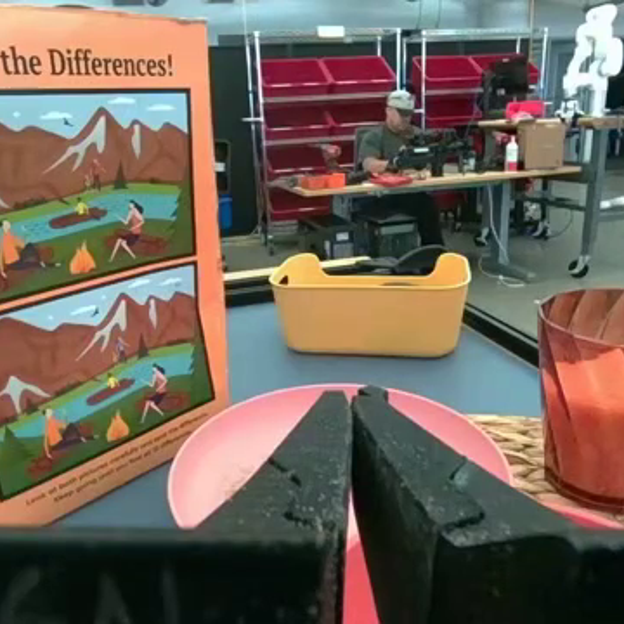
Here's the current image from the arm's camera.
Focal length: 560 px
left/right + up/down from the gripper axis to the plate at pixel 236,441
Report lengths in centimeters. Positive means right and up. [-4.6, -15.4]
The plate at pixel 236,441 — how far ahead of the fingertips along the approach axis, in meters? 0.224
